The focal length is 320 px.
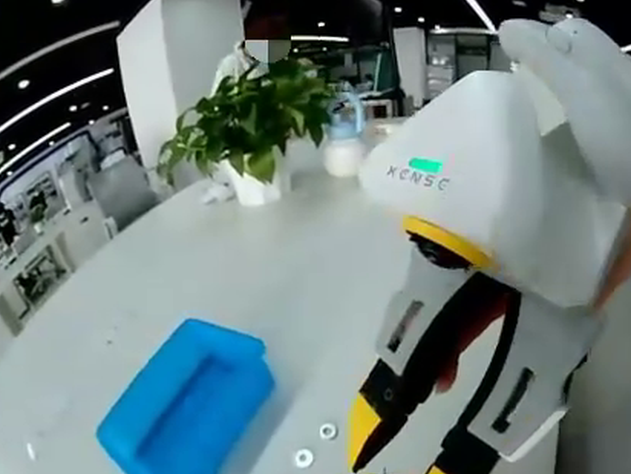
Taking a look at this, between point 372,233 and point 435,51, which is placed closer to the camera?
point 372,233

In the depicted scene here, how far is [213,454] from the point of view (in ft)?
0.704

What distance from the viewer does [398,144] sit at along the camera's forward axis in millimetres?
78

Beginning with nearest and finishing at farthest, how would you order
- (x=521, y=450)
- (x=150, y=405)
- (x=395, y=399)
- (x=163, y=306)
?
(x=521, y=450) < (x=395, y=399) < (x=150, y=405) < (x=163, y=306)

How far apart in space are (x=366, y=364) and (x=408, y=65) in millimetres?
6616

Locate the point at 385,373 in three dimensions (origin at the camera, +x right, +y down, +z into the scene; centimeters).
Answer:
(3.1, 6.3, 13.7)

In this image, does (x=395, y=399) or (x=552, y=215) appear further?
(x=395, y=399)

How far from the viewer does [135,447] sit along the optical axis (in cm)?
24.2

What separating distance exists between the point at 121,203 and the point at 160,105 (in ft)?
3.459

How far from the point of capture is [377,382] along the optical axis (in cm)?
13.9

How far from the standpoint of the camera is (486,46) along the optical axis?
4993 mm

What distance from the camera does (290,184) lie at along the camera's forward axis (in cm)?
82.4

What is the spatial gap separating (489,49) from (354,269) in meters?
6.762

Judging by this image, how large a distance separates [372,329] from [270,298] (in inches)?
5.99

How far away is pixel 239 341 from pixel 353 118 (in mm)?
608

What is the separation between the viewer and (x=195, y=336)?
33.2 cm

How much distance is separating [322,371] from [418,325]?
18.9 cm

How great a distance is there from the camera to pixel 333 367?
0.293 m

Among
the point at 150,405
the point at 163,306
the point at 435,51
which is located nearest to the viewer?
the point at 150,405

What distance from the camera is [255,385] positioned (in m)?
0.264

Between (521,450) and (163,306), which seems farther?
(163,306)

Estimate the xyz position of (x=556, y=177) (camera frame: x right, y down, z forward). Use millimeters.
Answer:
(51, -17, 57)

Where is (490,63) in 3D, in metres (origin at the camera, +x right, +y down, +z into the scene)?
(3.103, -3.696, 5.114)
